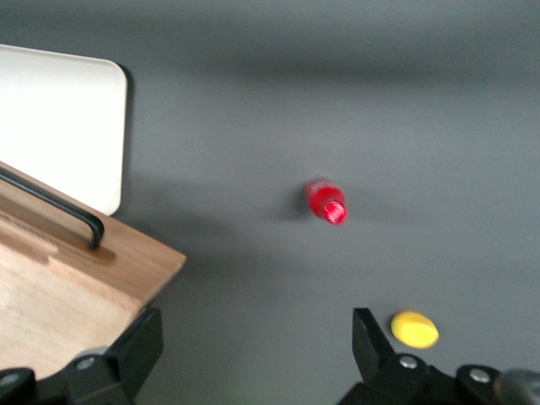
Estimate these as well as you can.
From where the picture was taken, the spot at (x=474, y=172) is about 57.2 centimetres away.
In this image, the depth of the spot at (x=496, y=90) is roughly 54.8 centimetres.
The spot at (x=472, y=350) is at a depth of 63.5 centimetres.
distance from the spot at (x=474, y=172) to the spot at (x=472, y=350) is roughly 35.3 centimetres
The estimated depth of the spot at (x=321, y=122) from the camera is 56.1 centimetres.
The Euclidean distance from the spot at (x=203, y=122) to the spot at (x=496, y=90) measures 50.4 centimetres.
